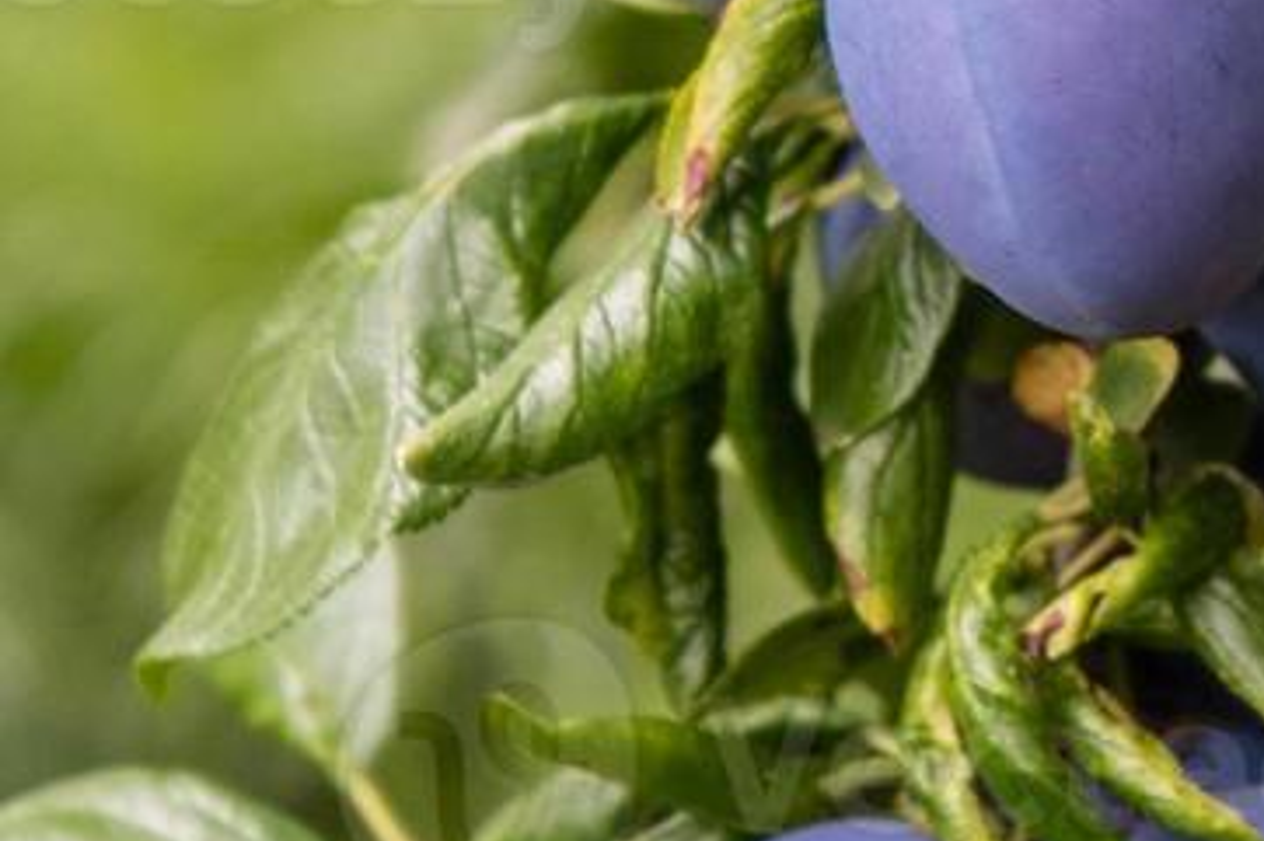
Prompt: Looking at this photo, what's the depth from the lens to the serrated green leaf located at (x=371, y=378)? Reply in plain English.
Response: About 17.7 inches from the camera.

